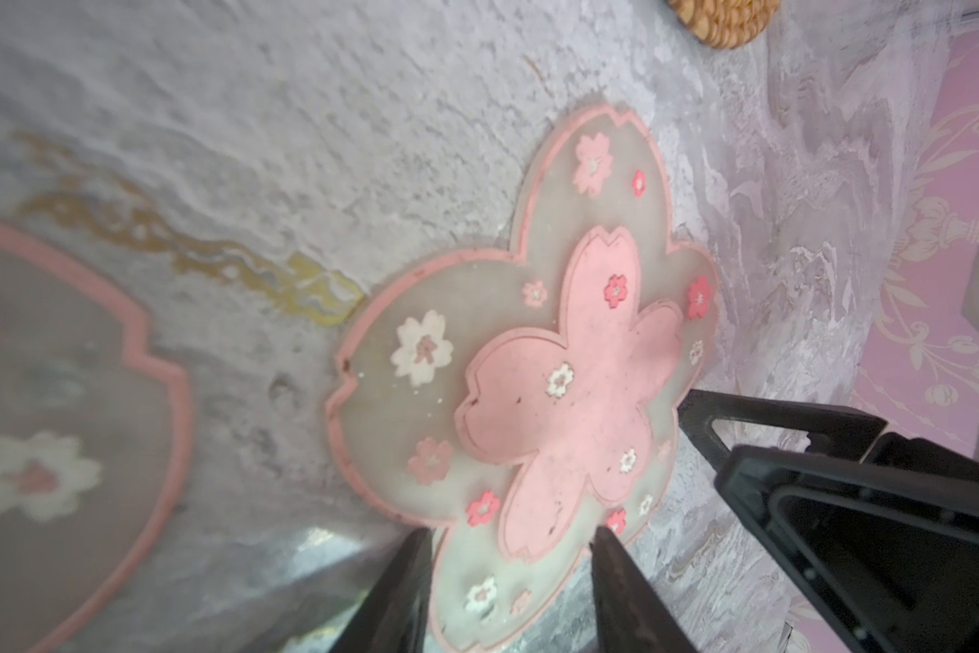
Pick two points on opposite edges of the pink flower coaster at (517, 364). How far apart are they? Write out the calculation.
Actual size: about 13.1 cm
Edges: (396, 518), (691, 244)
Size in pixels = sqrt((691 - 396)^2 + (518 - 244)^2) = 403 px
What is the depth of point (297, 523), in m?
0.076
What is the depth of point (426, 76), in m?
0.073
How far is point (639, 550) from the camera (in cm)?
17.7
